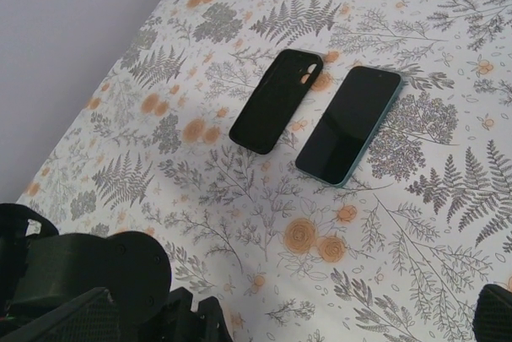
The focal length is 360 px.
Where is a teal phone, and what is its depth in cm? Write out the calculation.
Location: (360, 104)
Edges: (316, 178), (380, 70)
Size in pixels = √((380 − 316)² + (178 − 70)²) = 126 px
Actual size ≈ 14.6 cm
Depth = focal length × actual size ÷ size in pixels = 360 × 14.6 ÷ 126 = 41.7 cm
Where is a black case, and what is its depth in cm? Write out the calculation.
Location: (278, 93)
Edges: (245, 147), (305, 52)
Size in pixels = √((305 − 245)² + (147 − 52)²) = 112 px
Actual size ≈ 15.5 cm
Depth = focal length × actual size ÷ size in pixels = 360 × 15.5 ÷ 112 = 49.8 cm
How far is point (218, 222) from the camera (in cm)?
45.2
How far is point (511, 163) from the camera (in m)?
0.322
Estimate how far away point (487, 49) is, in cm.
37.7
